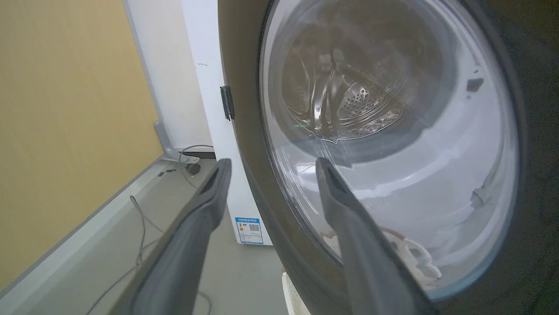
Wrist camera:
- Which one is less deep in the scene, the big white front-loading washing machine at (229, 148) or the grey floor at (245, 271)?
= big white front-loading washing machine
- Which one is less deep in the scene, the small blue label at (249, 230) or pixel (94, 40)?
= small blue label at (249, 230)
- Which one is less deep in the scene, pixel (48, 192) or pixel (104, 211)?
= pixel (48, 192)
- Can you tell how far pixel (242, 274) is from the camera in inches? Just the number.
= 23.5
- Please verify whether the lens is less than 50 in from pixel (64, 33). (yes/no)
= Yes
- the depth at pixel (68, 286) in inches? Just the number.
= 23.5
